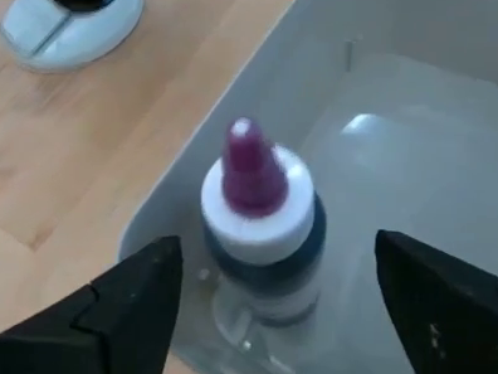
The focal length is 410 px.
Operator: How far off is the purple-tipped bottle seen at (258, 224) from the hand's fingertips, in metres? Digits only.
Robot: 0.017
